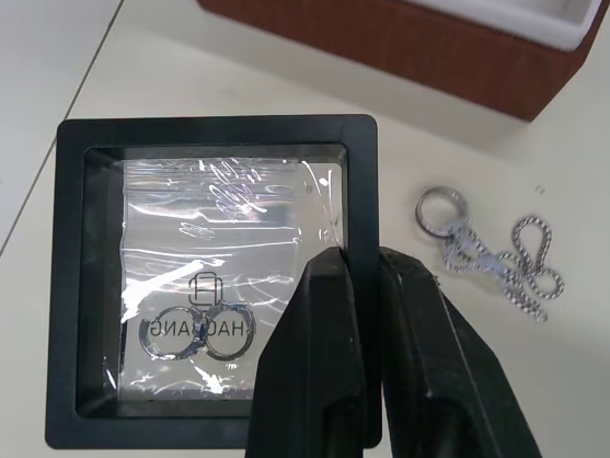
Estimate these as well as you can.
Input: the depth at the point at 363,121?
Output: 0.096 metres
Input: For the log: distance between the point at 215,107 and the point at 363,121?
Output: 0.141 metres
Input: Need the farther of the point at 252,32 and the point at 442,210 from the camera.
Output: the point at 252,32
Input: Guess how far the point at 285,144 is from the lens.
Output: 0.097 metres
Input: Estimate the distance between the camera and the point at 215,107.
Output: 0.219 metres
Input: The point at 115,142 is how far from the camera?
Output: 0.098 metres
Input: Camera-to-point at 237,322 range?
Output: 0.104 metres
